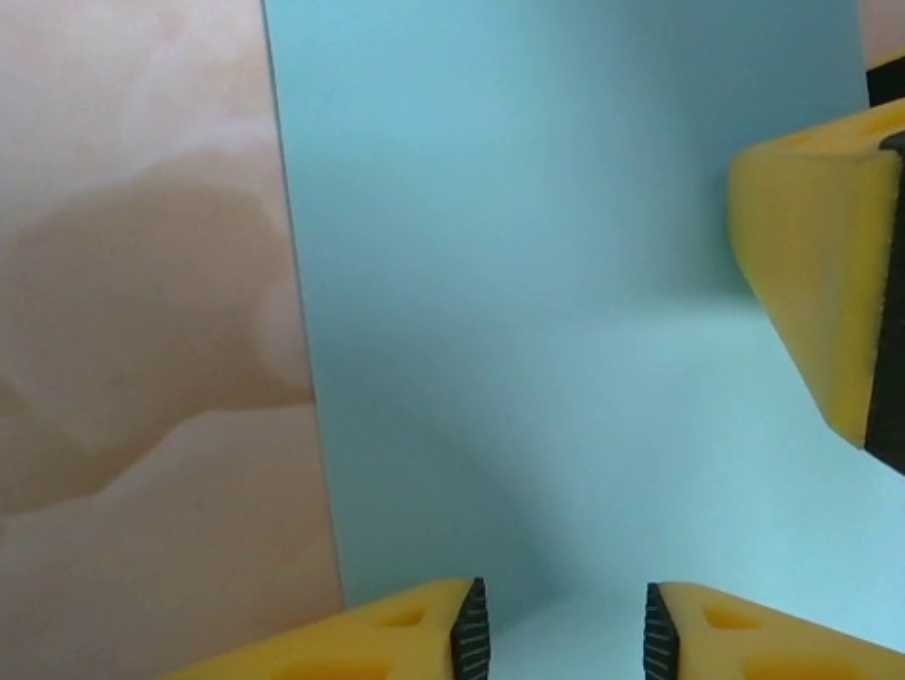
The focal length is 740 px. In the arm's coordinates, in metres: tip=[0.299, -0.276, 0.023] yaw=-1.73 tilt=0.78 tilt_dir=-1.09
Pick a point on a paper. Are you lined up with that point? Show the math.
Paper: pixel (527, 76)
Where the gripper would land if lowered vertically: (523, 595)
Gap right in the picture ≈ -0.001 m
Gap up in the picture ≈ 0.070 m
Picture right, in the arm's axes = (cos(yaw), sin(yaw)) = (cos(-1.73), sin(-1.73)) = (-0.159, -0.987)
Picture up, in the arm's axes = (-sin(yaw), cos(yaw)) = (0.987, -0.159)
Move = gap right × picture right + gap up × picture up = -0.001 × (-0.159, -0.987) + 0.070 × (0.987, -0.159) = (0.069, -0.010) m
New position = tip + move = (0.299, -0.276) + (0.069, -0.010) = (0.368, -0.286) m
Length of the move = √(0.069² + (-0.010)²) = 0.070 m
Lined up (within 0.02 m)? 0.070 ≥ 0.02, so no
